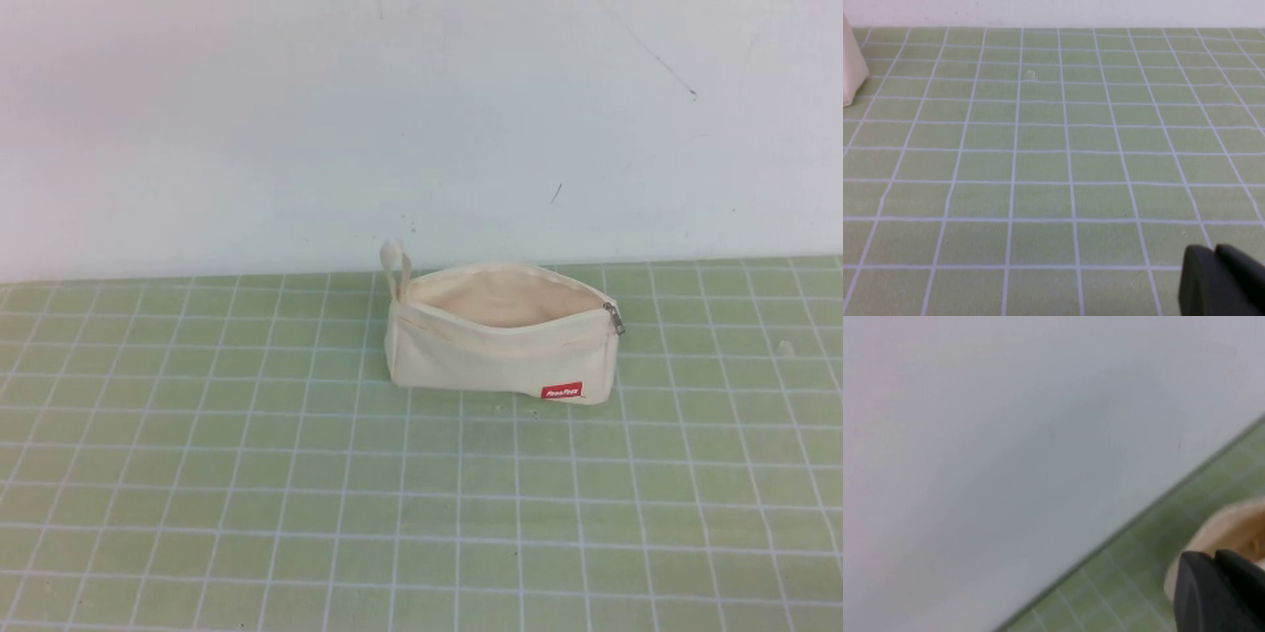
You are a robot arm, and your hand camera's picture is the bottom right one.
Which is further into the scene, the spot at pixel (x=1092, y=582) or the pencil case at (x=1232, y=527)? the spot at pixel (x=1092, y=582)
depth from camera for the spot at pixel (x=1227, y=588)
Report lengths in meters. 0.088 meters
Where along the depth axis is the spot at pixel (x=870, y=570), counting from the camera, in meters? 0.401 meters
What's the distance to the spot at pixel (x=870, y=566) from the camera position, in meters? 0.397 meters
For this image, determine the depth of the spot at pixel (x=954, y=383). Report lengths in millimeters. 322 millimeters
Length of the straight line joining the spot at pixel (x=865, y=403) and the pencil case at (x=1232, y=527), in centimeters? 44.9 centimeters
